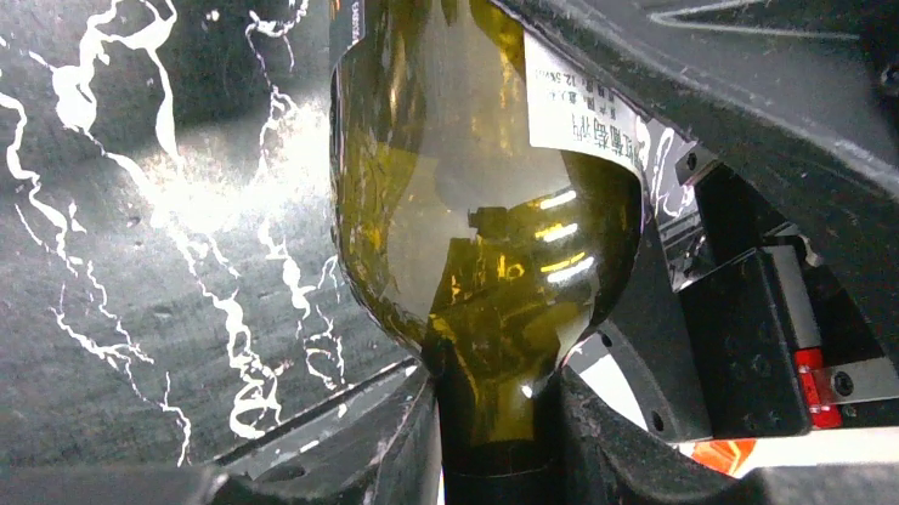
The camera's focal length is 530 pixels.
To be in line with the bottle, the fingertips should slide 0.1 cm left.
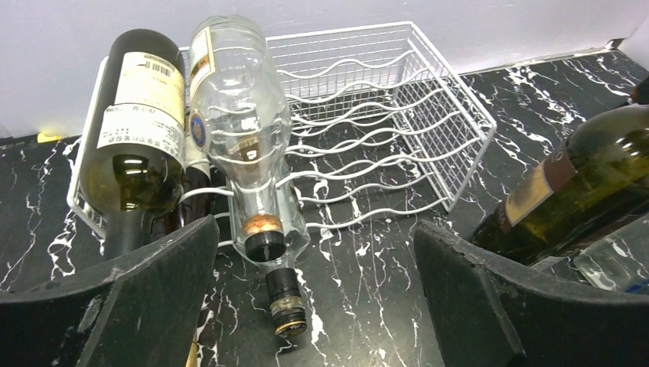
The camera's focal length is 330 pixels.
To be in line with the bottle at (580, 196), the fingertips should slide 20.0 cm right.
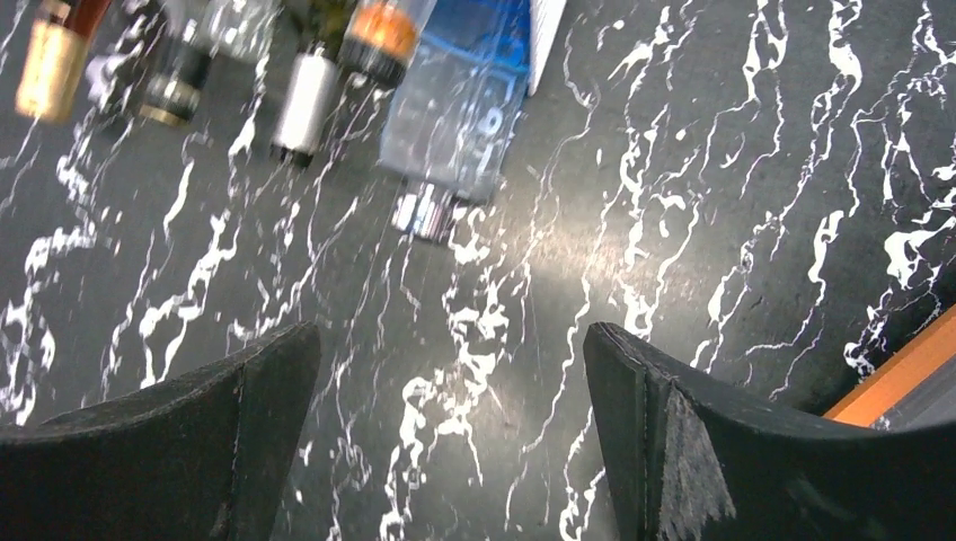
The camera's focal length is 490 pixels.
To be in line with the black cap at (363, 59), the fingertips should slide 3.8 cm left.
